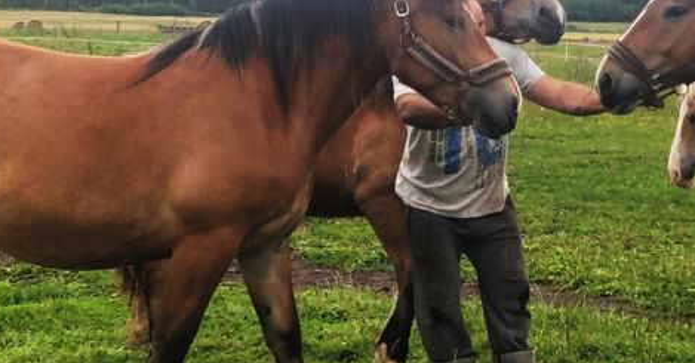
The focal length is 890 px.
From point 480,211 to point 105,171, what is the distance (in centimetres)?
170

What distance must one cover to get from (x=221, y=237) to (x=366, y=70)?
100cm

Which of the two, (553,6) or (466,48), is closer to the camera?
(466,48)

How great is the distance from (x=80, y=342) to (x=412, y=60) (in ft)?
10.2

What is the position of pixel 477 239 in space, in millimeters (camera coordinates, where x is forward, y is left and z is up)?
(4371, -646, -285)

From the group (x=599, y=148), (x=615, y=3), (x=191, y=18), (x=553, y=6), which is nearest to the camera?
(x=553, y=6)

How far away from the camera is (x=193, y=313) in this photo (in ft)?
12.7

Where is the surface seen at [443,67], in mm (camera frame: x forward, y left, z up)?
(3802, -416, 490)

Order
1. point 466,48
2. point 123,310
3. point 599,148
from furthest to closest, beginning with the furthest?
1. point 599,148
2. point 123,310
3. point 466,48

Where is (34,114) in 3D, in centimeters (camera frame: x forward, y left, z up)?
(385, 126, 28)

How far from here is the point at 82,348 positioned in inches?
222

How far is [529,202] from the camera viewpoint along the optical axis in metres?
10.1

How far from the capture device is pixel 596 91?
425 centimetres

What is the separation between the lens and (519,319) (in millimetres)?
4369

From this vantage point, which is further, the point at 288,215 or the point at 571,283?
the point at 571,283

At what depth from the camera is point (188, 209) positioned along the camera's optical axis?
3.79m

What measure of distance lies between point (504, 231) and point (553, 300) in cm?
249

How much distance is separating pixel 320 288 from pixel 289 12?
3.42m

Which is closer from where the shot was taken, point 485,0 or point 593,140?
point 485,0

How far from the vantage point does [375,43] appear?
13.3ft

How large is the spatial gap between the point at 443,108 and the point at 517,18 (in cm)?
152

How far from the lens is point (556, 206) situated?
987cm

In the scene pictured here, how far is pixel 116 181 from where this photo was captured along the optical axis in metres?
3.80
